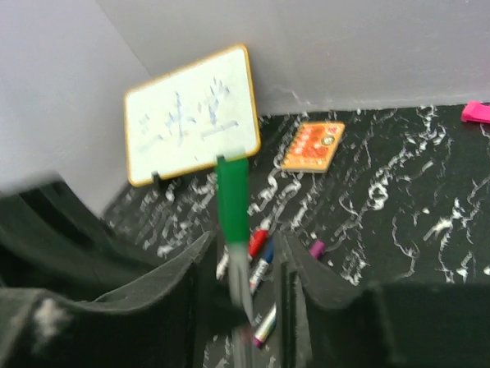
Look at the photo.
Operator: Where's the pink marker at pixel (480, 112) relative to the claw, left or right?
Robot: right
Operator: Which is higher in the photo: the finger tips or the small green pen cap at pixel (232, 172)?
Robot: the small green pen cap at pixel (232, 172)
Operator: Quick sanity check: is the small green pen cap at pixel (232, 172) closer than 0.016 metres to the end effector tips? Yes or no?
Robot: no
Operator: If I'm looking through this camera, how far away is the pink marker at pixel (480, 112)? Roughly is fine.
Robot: 0.42 metres
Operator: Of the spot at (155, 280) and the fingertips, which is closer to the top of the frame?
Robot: the fingertips
